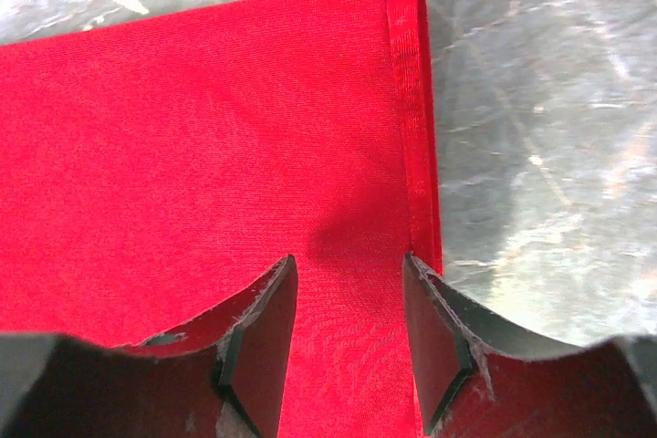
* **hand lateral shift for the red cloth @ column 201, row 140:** 2.3 in left
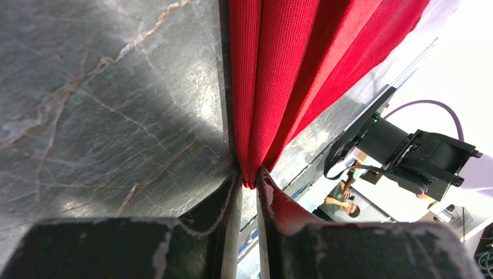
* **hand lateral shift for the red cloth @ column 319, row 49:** 1.3 in right
